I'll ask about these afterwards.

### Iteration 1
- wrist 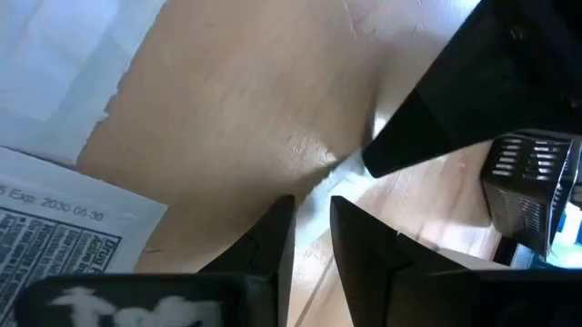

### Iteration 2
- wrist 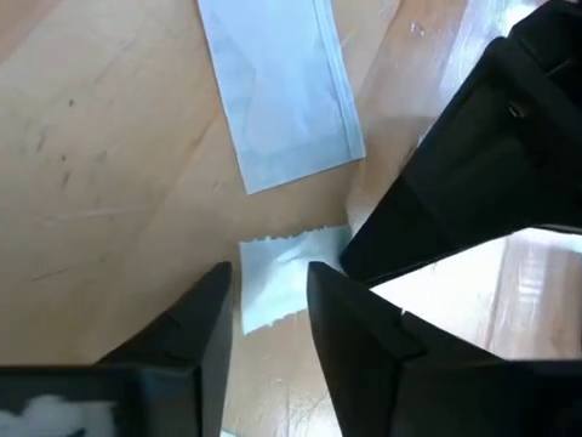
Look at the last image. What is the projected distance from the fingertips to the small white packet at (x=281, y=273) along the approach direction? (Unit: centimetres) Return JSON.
{"result_cm": 1.3}


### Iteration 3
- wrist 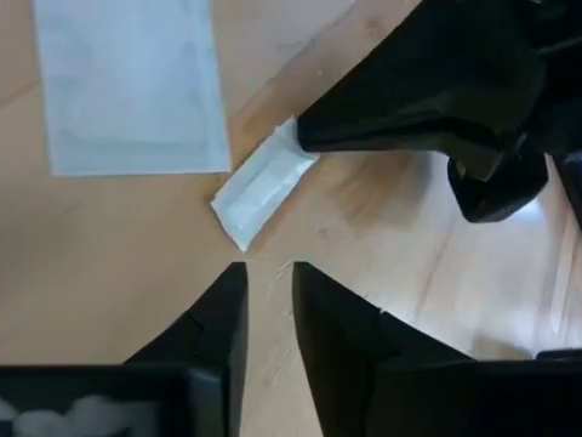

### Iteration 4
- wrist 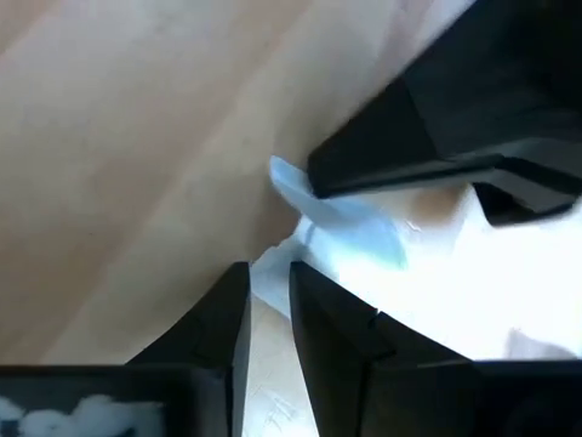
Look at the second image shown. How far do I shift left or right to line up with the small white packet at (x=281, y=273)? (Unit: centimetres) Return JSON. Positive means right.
{"right_cm": 0.2}

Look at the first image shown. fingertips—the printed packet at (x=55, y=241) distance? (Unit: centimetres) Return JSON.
{"result_cm": 7.7}

